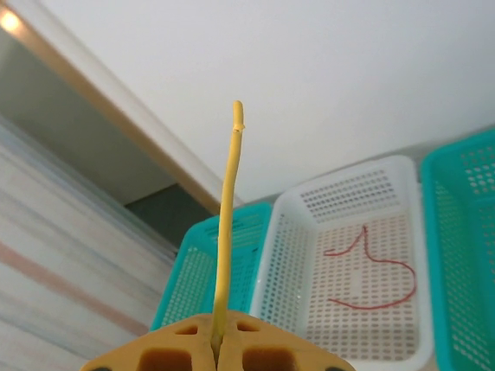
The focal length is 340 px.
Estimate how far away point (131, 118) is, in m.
0.784
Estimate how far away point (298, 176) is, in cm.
79.4
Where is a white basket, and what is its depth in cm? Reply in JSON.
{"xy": [321, 215], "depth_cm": 69.8}
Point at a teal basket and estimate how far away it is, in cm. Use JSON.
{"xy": [458, 173], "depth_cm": 51.4}
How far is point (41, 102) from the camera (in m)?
2.944
